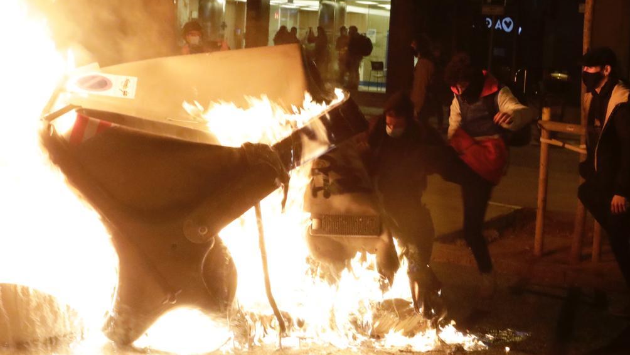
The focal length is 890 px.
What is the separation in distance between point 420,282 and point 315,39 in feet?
65.9

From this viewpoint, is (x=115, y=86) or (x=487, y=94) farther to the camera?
(x=487, y=94)

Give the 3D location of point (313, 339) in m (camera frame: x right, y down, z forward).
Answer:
(-0.01, 0.88, 4.80)

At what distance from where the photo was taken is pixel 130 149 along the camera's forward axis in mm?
3828

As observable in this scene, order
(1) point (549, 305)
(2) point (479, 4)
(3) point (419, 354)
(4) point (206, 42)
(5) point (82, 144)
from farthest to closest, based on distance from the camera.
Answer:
(2) point (479, 4) > (4) point (206, 42) > (1) point (549, 305) > (3) point (419, 354) > (5) point (82, 144)

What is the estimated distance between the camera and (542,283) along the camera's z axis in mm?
6791

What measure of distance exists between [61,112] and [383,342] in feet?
7.10

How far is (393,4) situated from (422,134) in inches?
784

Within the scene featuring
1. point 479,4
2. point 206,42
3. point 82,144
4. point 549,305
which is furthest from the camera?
point 479,4

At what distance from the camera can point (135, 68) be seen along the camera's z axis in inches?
165

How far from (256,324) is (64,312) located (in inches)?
38.0

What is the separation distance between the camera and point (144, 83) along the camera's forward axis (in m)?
4.15

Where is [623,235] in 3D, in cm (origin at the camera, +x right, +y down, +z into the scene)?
(203, 38, 586)

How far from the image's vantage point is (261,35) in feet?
93.4

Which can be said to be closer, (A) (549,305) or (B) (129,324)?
(B) (129,324)

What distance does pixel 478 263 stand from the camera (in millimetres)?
6352

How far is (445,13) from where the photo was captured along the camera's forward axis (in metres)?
27.4

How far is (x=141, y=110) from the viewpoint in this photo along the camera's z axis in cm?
408

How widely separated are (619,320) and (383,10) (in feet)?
74.9

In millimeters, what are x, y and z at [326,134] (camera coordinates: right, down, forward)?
(53, -200, 4087)

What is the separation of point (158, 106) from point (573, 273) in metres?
4.18

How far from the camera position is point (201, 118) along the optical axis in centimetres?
408

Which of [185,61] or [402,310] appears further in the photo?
[402,310]
